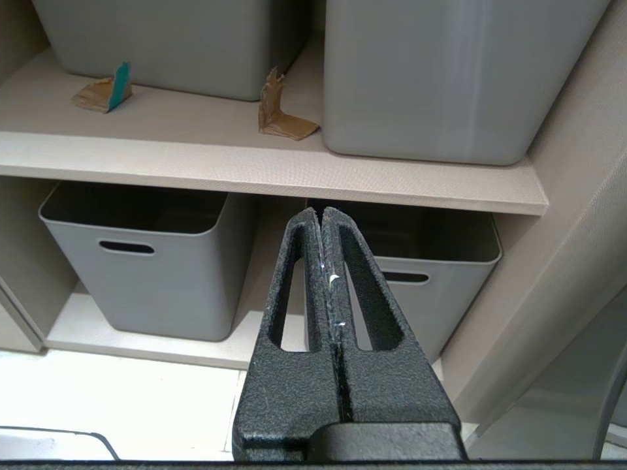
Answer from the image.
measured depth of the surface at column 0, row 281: 24 inches.
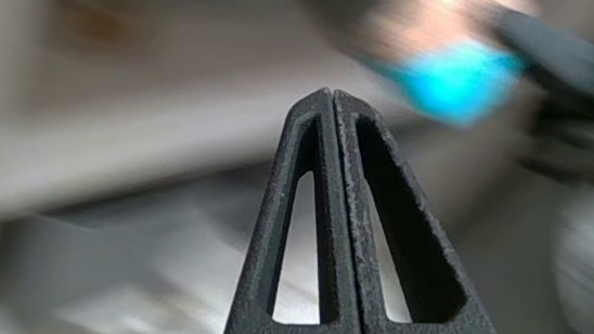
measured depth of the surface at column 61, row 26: 26 inches.
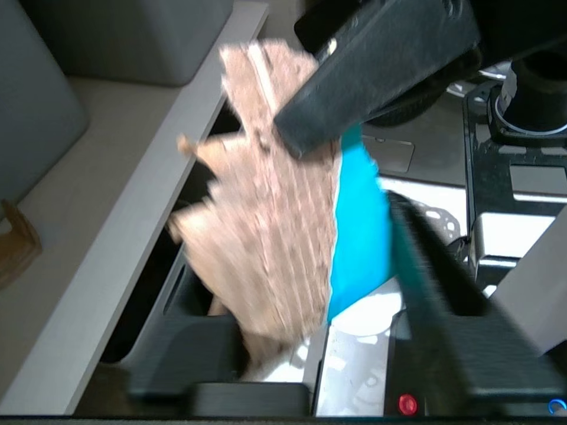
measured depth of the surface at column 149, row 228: 19 inches.
